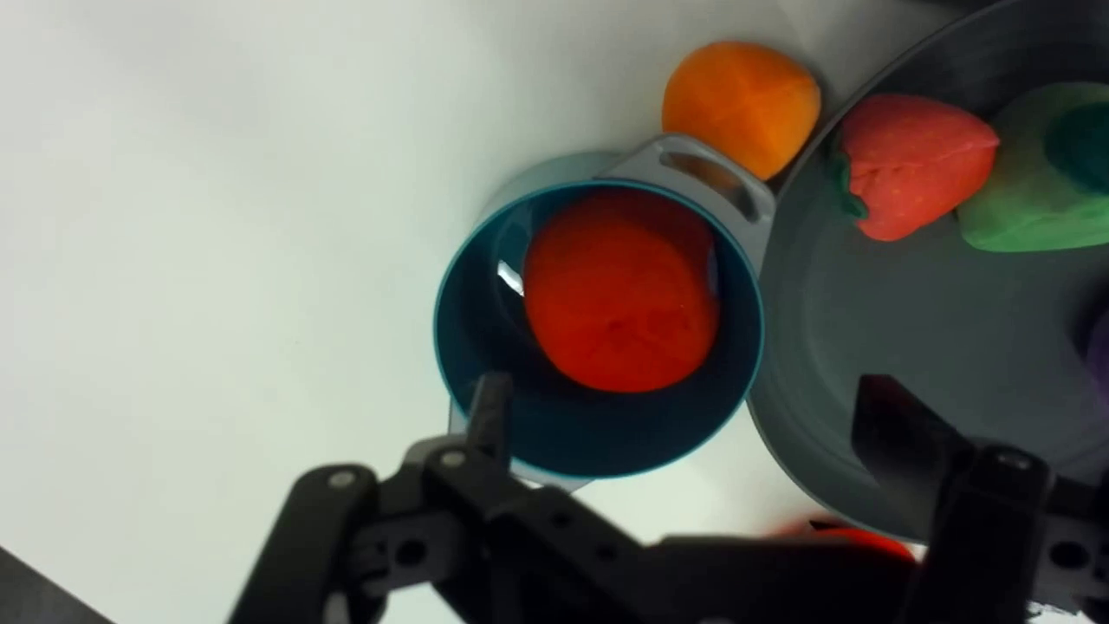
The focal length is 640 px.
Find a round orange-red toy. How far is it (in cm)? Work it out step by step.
Position in the image: (624, 295)
Edge pixels: (525, 295), (712, 286)
Span in pixels = √((712 − 525)² + (295 − 286)²) = 187 px
Real span ≈ 6.9 cm
Distance = focal length × real span / span in pixels = 640 × 6.9 / 187 = 23.6 cm
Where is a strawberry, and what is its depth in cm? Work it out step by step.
Position in the image: (918, 160)
Edge pixels: (879, 95), (945, 213)
Span in pixels = √((945 − 879)² + (213 − 95)²) = 135 px
Real span ≈ 5.0 cm
Distance = focal length × real span / span in pixels = 640 × 5.0 / 135 = 23.7 cm
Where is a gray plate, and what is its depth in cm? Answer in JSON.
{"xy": [875, 321], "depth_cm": 29.5}
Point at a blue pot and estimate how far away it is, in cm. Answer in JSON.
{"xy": [598, 446], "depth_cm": 24.9}
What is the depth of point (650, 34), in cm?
25.6
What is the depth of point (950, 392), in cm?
30.9
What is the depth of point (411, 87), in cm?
26.4
